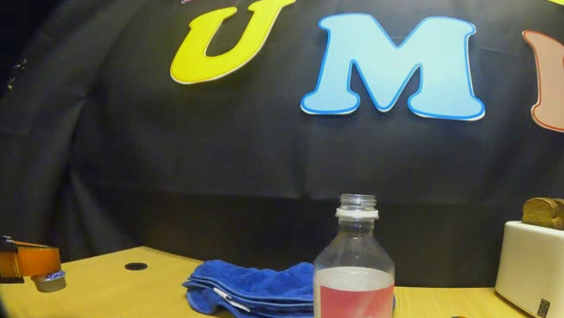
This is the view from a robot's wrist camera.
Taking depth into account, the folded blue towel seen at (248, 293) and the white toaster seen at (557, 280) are 42.0cm apart.
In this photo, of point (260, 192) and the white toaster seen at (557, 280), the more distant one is point (260, 192).
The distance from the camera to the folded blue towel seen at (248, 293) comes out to 34.0cm.
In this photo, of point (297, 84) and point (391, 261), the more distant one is point (297, 84).
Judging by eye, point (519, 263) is 26.6cm from the camera.
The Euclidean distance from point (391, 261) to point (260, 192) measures 40.9cm.
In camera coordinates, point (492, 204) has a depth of 37.9cm.
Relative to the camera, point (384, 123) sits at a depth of 48.4cm.
